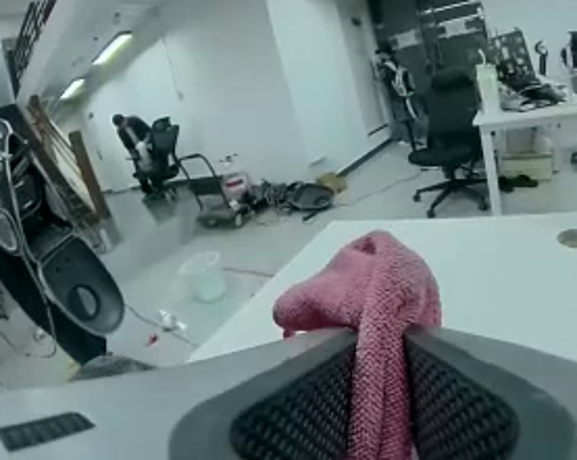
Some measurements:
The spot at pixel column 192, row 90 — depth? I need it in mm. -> About 4039 mm.
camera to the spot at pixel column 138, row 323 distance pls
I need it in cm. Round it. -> 225 cm, roughly.
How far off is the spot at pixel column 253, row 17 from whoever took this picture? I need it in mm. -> 3007 mm.
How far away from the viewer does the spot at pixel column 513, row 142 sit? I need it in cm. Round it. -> That's 206 cm.
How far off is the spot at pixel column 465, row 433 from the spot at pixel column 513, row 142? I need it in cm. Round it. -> That's roughly 275 cm.
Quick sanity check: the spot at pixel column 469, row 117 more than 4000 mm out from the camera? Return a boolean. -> false
